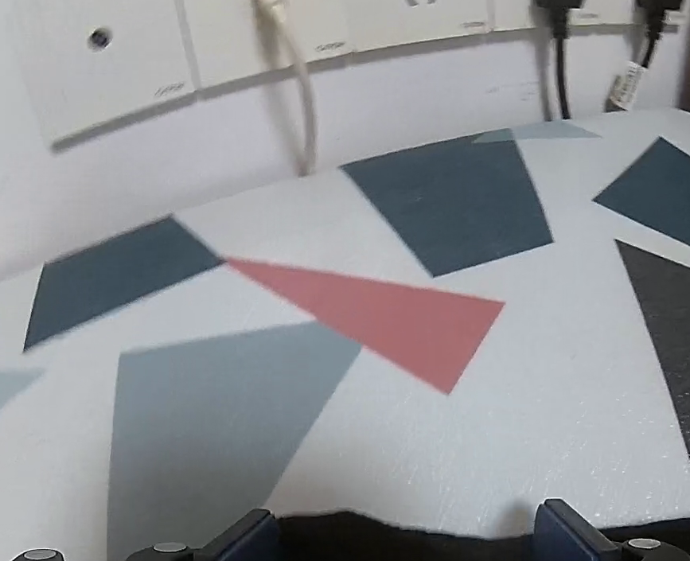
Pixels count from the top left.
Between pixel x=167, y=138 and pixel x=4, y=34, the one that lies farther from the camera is pixel x=167, y=138.
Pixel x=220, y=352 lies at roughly twenty-three centimetres from the camera.
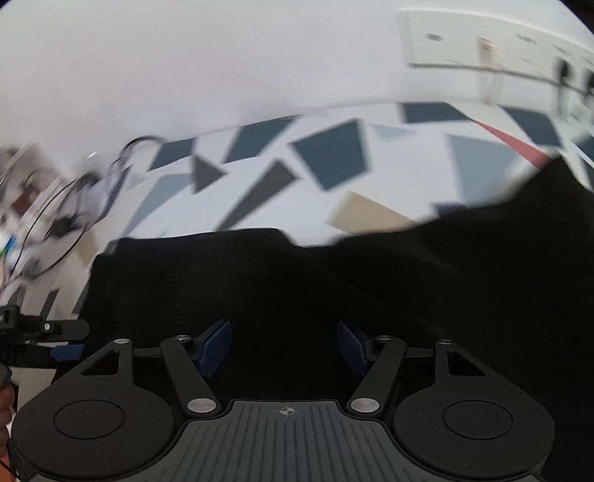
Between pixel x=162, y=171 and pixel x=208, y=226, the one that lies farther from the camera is pixel x=162, y=171.
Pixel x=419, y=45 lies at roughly twenty-eight centimetres from the camera.
